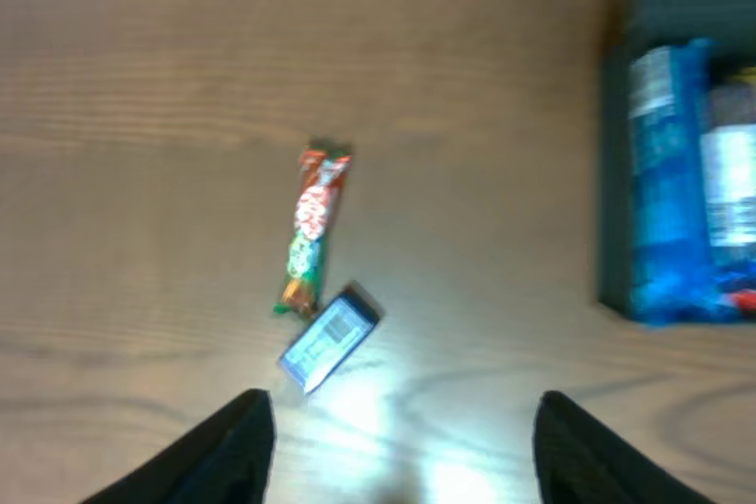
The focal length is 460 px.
**Question:** Is the target, the KitKat bar located at (326, 158), left or right of where the fingers are? Answer in a sentence.
**Answer:** To grasp the KitKat bar located at (326, 158), the jaws have to slide left.

**Question:** How far ahead, along the approach direction, is the KitKat bar located at (326, 158) from the gripper fingers? Answer in a sentence.
**Answer:** The KitKat bar located at (326, 158) lies ahead of the gripper tips, along the gripper axis, by 29.1 cm.

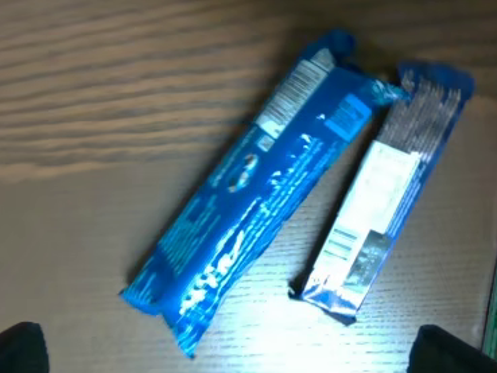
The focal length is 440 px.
**Question:** Is the target, the packet located at (323, 103), left or right of where the fingers are? Answer in a sentence.
**Answer:** To grasp the packet located at (323, 103), the jaws have to slide right.

**Question:** How far ahead, along the approach direction, is the packet located at (323, 103) from the gripper fingers? Answer in a sentence.
**Answer:** The packet located at (323, 103) lies ahead of the gripper tips, along the gripper axis, by 12.2 cm.

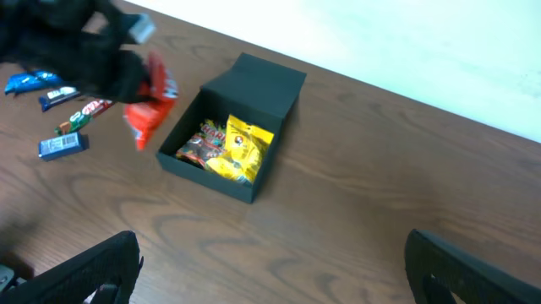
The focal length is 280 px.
**Question:** Is the target, the red packet, left or right of where the fingers are? Answer in a sentence.
**Answer:** To grasp the red packet, the jaws have to slide left.

**Question:** How far ahead, along the approach direction, is the red packet from the gripper fingers? Answer in a sentence.
**Answer:** The red packet lies ahead of the gripper tips, along the gripper axis, by 33.6 cm.

